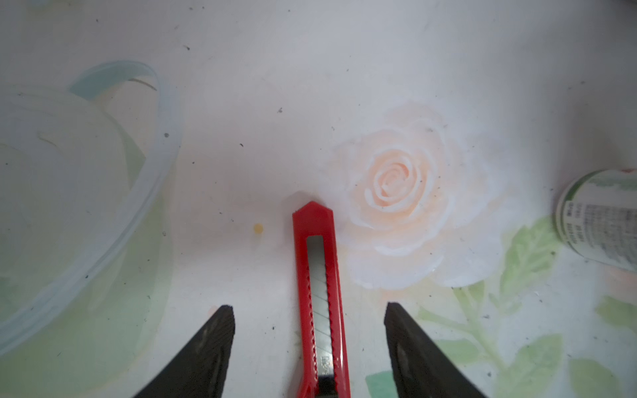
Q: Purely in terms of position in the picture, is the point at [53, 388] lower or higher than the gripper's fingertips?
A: Lower.
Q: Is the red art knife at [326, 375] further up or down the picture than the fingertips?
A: Down.
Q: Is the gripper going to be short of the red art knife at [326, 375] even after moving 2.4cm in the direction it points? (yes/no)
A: No.
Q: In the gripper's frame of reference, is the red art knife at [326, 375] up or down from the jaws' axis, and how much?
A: Down by 6.6cm.
